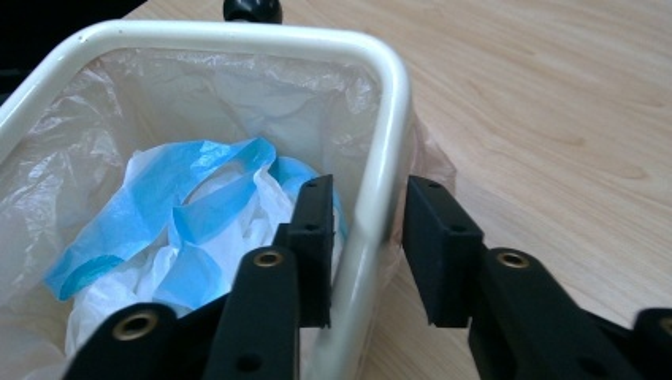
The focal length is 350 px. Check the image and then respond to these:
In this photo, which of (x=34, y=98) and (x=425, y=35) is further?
(x=425, y=35)

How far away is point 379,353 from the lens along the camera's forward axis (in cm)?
20.8

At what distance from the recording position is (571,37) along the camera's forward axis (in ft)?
0.97

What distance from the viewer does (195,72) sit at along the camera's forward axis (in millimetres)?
186

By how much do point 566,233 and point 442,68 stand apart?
0.17m

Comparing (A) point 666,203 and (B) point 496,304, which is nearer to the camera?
(B) point 496,304

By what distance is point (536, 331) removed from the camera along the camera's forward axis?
5.0 cm

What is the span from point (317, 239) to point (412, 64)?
0.28 meters

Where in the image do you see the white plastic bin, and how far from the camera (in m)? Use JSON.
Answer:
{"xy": [381, 143], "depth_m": 0.103}

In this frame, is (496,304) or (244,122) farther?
(244,122)

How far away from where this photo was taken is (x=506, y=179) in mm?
246

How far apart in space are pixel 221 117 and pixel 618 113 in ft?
0.94

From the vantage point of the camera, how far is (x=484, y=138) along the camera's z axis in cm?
26.4

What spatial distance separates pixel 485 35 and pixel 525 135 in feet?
0.37

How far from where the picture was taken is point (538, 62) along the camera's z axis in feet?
0.95

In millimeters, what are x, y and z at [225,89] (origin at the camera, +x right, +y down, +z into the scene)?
(-61, -56, 192)

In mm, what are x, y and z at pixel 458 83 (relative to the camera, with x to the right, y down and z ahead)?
(105, -91, 292)

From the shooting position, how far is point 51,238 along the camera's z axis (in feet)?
0.59
